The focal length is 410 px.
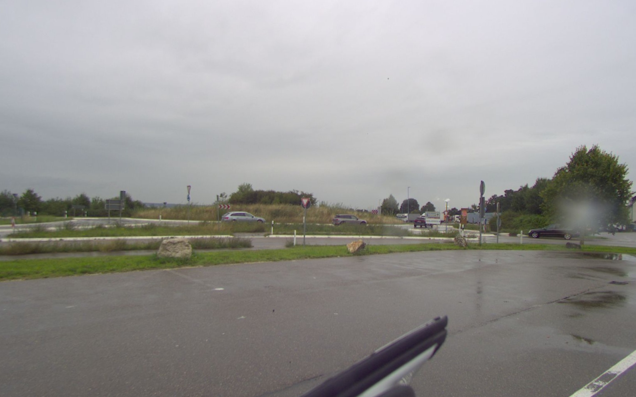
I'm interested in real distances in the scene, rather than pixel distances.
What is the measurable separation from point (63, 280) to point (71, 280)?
0.63 feet

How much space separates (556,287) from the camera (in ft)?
27.2

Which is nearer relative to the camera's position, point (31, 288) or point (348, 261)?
point (31, 288)

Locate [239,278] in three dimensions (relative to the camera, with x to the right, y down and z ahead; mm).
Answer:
(-1602, 1564, 8349)

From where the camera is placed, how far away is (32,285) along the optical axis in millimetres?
7169

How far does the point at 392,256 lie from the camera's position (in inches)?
514

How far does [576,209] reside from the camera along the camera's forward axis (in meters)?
24.4

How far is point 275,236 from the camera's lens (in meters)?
33.4

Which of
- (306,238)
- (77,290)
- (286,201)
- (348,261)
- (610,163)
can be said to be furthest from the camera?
(286,201)

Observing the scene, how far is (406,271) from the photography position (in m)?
9.99

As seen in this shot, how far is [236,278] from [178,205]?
55.0m

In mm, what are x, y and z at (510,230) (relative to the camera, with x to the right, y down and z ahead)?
(21906, 3543, 47344)

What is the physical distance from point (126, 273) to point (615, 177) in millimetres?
23931

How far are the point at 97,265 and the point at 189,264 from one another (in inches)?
78.8

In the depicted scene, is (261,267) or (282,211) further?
(282,211)

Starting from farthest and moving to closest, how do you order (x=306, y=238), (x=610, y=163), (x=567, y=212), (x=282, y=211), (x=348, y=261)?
(x=282, y=211), (x=306, y=238), (x=567, y=212), (x=610, y=163), (x=348, y=261)

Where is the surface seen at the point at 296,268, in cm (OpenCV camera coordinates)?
(-54, 163, 997)

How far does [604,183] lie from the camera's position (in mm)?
22940

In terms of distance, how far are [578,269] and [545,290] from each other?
399cm

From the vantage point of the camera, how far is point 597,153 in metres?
23.0

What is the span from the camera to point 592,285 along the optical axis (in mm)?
8693

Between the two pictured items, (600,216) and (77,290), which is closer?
(77,290)

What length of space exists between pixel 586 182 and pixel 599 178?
2.10 feet
